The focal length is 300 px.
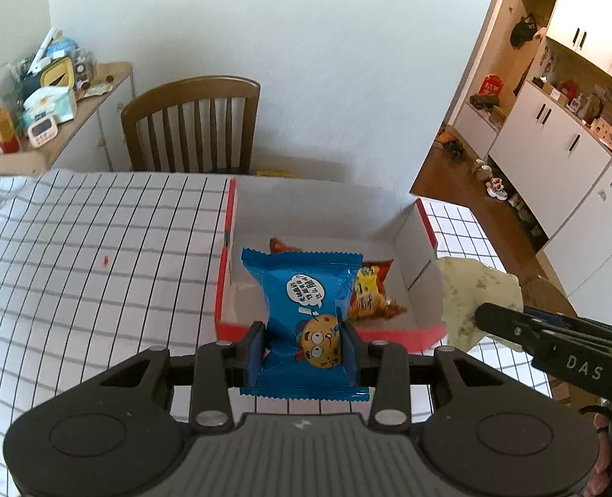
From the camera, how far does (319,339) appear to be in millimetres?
129

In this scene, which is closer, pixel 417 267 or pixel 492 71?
pixel 417 267

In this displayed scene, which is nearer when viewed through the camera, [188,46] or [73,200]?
[73,200]

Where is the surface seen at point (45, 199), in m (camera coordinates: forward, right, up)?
(0.440, -0.525, 0.103)

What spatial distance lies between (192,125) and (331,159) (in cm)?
63.7

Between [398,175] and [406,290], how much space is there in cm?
109.1

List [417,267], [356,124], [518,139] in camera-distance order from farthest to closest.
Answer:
[518,139] > [356,124] > [417,267]

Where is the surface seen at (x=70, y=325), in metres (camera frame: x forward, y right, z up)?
(0.320, -0.327, -0.105)

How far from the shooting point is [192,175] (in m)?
0.54

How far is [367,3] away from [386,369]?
1.13 m

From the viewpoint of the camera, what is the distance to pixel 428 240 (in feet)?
1.32

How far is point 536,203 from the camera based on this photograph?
177.7 centimetres

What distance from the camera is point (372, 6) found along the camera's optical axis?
0.78m

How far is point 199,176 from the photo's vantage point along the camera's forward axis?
54.3 cm

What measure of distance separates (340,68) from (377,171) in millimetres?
554

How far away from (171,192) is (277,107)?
74.5 cm

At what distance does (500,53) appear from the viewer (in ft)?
6.60

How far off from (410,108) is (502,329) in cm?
120.8

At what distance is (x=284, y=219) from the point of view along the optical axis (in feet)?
1.50

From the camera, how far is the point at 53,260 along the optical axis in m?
0.37

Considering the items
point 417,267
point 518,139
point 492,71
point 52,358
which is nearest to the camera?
point 52,358

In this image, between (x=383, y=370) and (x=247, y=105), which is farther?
(x=247, y=105)

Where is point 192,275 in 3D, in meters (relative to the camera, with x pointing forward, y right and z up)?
(0.412, -0.161, -0.038)
